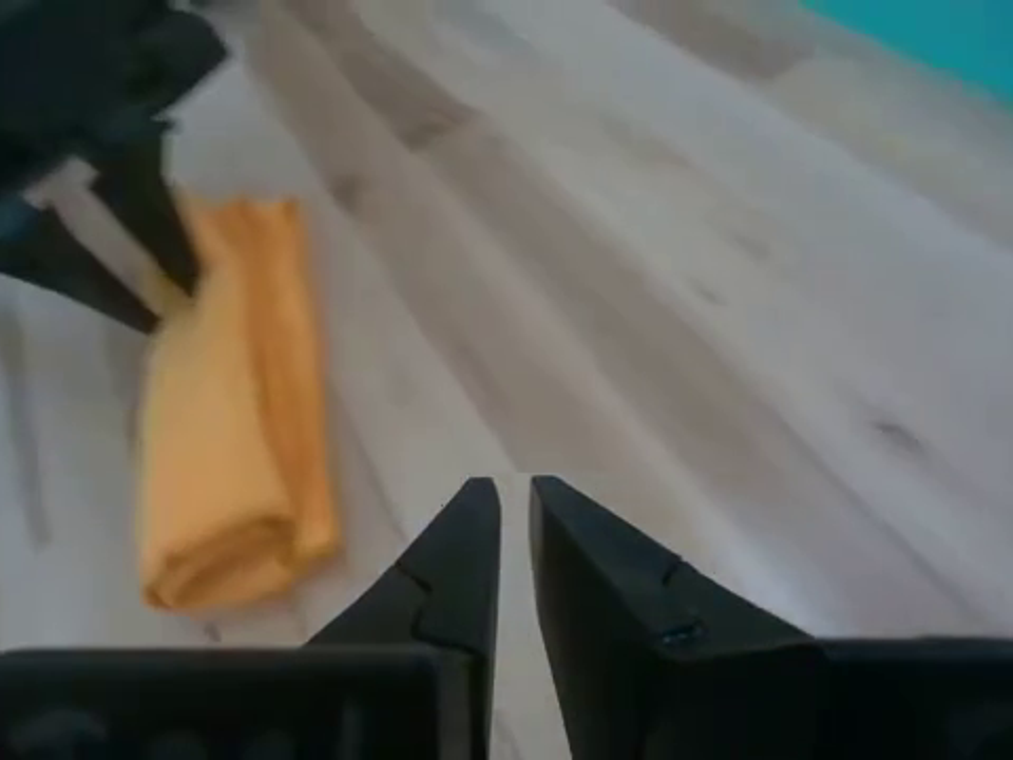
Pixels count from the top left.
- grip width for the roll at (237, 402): 7.7 cm.
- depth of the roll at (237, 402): 26.4 cm.
